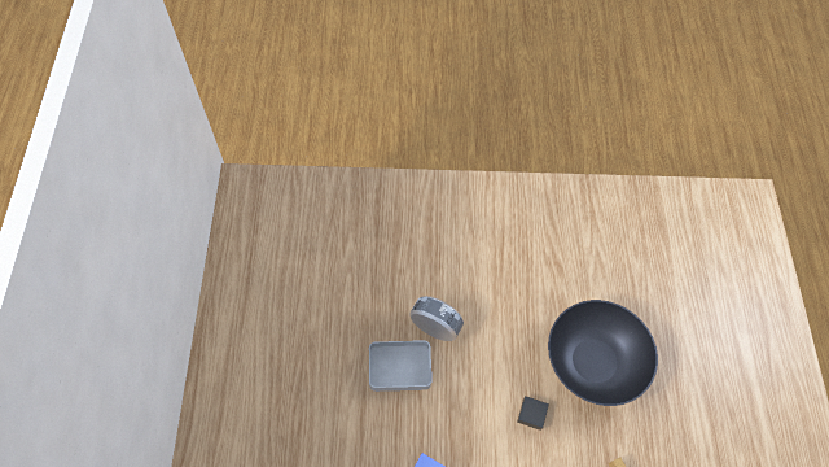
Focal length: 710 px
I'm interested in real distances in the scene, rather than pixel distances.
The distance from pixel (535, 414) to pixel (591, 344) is 16.0cm.
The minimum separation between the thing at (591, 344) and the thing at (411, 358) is 18.6cm.
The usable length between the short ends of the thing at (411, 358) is 9.6cm.
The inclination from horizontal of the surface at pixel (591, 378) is 3 degrees.
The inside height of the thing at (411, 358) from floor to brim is 2.0cm.
